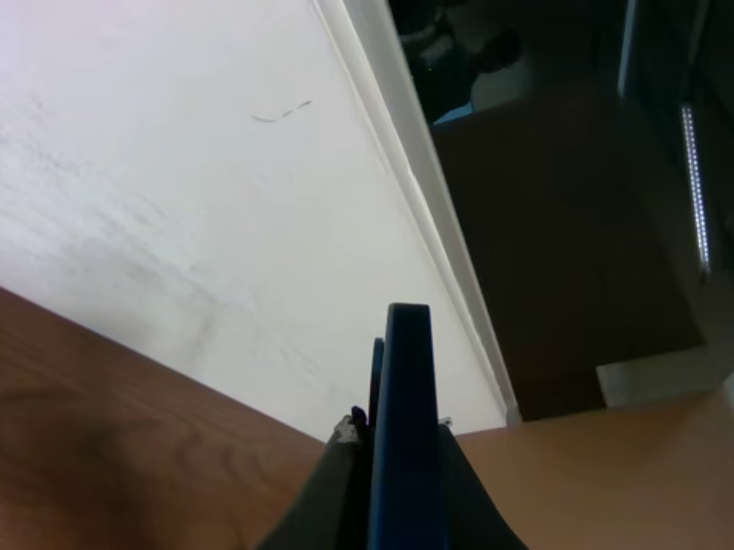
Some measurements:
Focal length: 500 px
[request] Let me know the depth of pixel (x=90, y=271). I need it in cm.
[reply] 43.0 centimeters
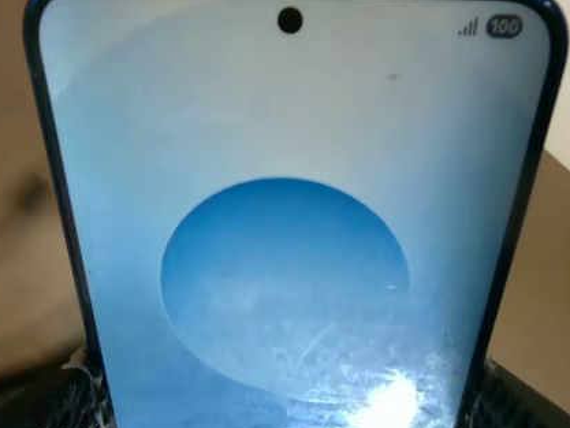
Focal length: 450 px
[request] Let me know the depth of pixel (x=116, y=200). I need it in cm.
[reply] 7.5 centimeters
